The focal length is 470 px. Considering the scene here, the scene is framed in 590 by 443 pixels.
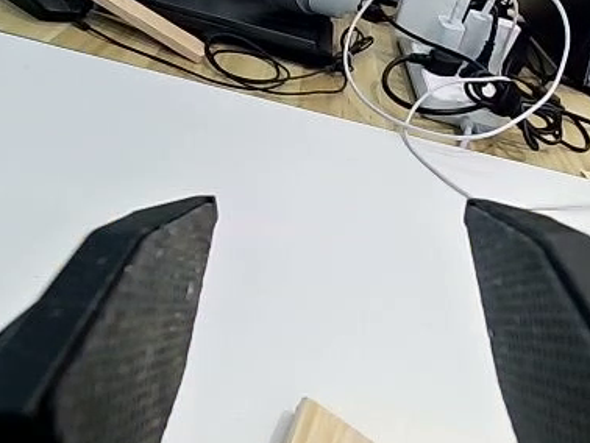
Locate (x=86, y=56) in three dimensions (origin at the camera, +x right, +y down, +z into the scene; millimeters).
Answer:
(-159, -127, 377)

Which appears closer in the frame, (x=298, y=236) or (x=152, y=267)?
(x=152, y=267)

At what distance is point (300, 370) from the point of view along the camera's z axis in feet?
0.761

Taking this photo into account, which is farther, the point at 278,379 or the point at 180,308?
the point at 278,379

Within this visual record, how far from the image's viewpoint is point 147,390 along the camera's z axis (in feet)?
0.246

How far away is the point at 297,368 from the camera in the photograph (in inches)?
9.14

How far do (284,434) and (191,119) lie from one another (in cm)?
23.0

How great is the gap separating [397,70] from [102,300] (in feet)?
1.592

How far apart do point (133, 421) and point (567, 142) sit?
515mm

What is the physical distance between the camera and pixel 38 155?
29.7 centimetres

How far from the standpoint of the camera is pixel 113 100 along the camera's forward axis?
0.348 meters

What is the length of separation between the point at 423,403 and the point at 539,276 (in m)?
0.185

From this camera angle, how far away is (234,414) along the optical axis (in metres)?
0.213

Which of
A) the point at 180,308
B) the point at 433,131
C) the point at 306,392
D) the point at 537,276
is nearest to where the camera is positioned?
the point at 537,276

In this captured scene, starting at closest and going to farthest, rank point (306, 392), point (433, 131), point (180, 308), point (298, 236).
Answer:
point (180, 308) → point (306, 392) → point (298, 236) → point (433, 131)

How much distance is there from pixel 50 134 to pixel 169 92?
0.091m

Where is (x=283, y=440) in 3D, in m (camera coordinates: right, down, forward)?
(-0.004, 0.093, 0.208)

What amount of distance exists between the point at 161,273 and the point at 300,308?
0.184m

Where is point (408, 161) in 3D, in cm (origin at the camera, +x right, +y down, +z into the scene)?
(9.1, -4.9, 37.1)

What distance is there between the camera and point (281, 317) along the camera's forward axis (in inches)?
9.87

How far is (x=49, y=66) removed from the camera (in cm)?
36.0

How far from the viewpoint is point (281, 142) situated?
35.4 cm

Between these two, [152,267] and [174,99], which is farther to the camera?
[174,99]
